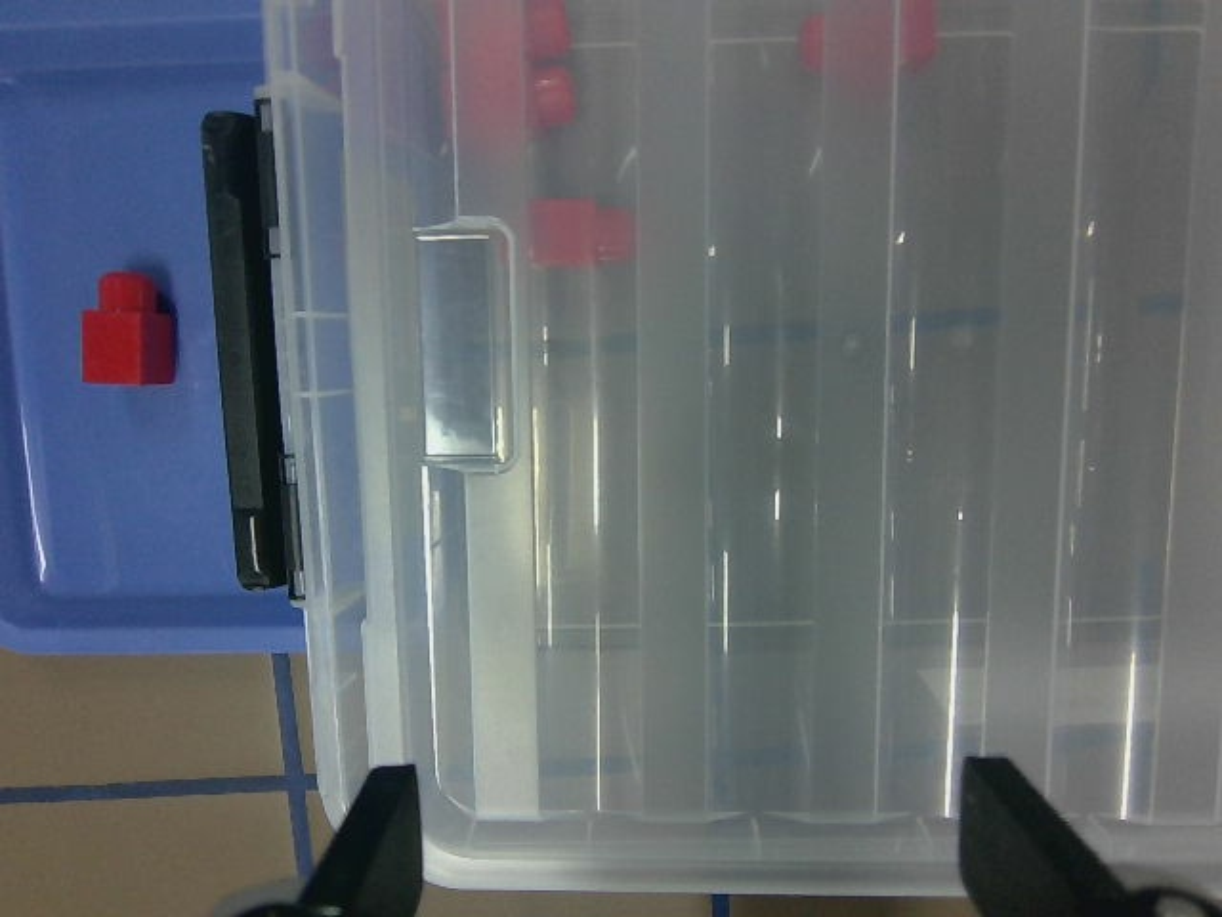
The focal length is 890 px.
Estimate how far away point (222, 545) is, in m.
0.492
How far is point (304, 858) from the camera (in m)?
0.517
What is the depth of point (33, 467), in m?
0.490
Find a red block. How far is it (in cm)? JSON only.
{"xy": [125, 333], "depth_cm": 45.0}
